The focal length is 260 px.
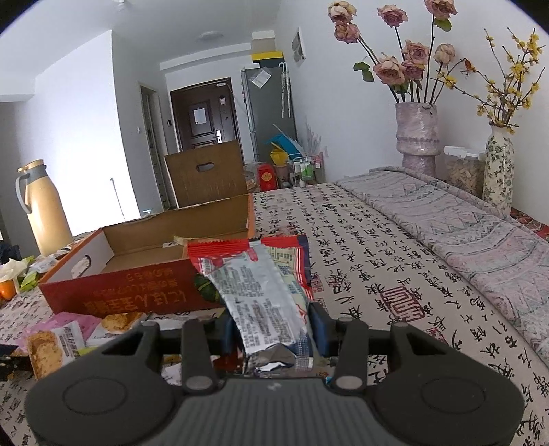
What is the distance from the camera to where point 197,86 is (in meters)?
3.902

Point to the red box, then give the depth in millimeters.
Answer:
(137, 288), 257 millimeters

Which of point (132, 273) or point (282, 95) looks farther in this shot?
point (282, 95)

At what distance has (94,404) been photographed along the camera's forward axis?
0.126 feet

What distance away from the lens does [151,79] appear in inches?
122.12

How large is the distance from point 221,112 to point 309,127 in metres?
2.740

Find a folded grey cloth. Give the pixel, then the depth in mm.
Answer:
(463, 223), 359 mm

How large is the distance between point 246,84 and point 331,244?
299.5cm

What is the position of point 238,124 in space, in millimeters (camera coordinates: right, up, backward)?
(-676, 2299, -4326)

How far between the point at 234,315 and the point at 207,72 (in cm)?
504.6

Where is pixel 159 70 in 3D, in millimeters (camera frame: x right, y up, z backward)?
(-2077, 3182, -3405)

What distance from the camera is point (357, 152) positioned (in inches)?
51.85

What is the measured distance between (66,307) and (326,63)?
1.843 metres

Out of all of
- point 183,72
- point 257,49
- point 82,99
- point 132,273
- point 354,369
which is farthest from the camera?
point 183,72

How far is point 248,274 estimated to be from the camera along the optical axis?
13.8cm

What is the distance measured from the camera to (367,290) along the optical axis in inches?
10.66

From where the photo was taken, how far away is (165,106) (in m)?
3.724

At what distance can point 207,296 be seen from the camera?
0.891 ft

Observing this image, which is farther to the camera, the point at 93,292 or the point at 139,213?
the point at 139,213
